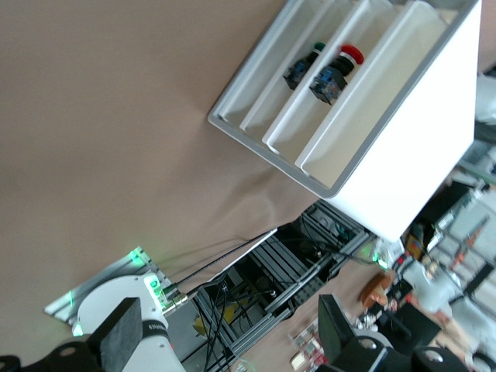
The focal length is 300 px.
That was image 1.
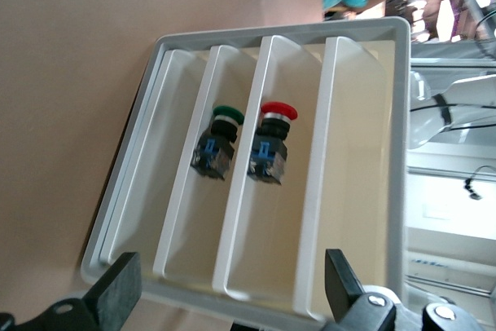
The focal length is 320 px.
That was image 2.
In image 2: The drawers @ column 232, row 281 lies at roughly twenty-seven centimetres from the camera.
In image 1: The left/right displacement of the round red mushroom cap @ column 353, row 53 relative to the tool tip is fifteen centimetres to the right.
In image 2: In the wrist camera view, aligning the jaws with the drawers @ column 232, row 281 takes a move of one centimetre to the left and seven centimetres down.
